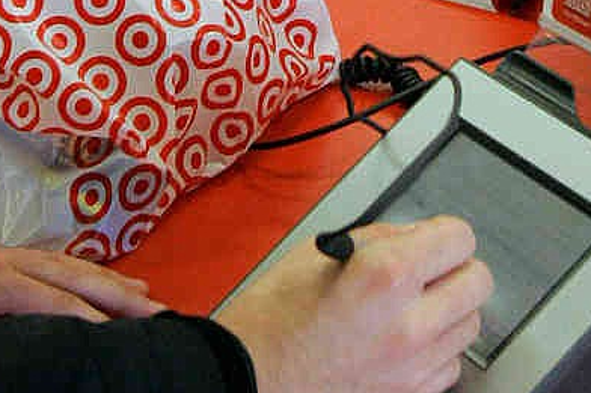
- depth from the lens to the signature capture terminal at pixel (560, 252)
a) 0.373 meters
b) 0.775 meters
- b
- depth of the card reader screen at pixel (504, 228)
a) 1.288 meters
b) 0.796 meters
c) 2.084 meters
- b
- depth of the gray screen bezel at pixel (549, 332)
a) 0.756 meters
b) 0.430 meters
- a
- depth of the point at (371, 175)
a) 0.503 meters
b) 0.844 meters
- b
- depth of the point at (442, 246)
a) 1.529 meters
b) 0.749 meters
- b
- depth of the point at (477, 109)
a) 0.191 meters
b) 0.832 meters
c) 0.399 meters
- b
